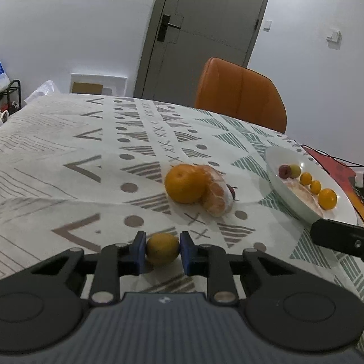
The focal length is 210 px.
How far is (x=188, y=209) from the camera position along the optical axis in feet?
0.71

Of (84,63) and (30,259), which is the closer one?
(30,259)

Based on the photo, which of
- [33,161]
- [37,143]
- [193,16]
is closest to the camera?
[33,161]

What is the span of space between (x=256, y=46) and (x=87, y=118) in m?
1.71

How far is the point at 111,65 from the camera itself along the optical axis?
4.397 feet

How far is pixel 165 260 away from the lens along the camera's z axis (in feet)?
0.42

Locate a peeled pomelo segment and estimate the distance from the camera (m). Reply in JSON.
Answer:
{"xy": [218, 200], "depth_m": 0.205}

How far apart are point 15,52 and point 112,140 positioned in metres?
1.70

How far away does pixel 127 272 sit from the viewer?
0.09m

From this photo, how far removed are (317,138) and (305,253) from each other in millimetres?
1010

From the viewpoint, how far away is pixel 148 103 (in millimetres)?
453

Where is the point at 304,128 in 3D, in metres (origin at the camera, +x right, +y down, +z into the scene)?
(0.724, -0.313, 1.045)

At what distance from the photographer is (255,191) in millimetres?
278

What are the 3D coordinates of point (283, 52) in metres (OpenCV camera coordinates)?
(0.736, -0.908, 1.132)

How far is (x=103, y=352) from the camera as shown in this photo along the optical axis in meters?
0.03

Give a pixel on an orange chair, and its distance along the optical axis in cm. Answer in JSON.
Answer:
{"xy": [238, 93], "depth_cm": 77.4}

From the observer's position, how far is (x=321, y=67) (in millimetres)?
858

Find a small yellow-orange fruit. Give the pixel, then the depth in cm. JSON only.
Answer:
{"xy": [162, 249], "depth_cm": 12.6}

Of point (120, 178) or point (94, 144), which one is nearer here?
point (120, 178)

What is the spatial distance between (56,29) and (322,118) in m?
1.86
